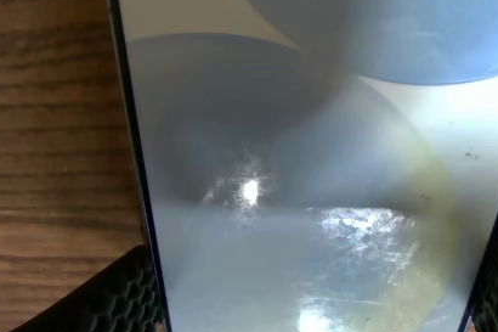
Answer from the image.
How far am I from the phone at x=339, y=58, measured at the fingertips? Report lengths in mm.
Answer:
55 mm
